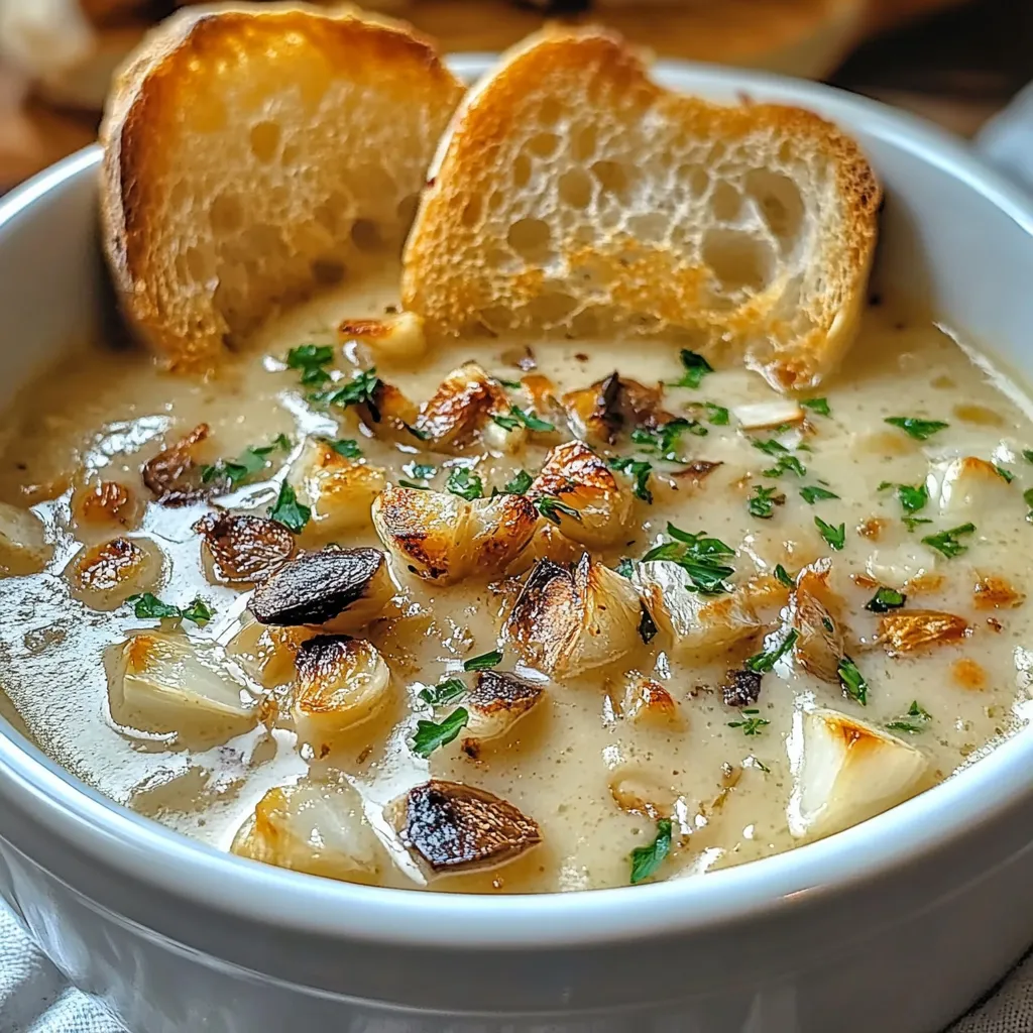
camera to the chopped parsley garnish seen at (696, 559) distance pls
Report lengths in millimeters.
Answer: ~264mm.
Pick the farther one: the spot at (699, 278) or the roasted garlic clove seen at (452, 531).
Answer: The spot at (699, 278).
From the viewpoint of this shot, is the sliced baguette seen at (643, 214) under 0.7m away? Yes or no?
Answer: Yes.
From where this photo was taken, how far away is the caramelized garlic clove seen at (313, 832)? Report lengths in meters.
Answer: ~0.228m.
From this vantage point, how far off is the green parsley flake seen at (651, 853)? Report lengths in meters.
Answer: ~0.229m.
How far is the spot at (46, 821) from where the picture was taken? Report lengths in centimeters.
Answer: ~21.2cm.
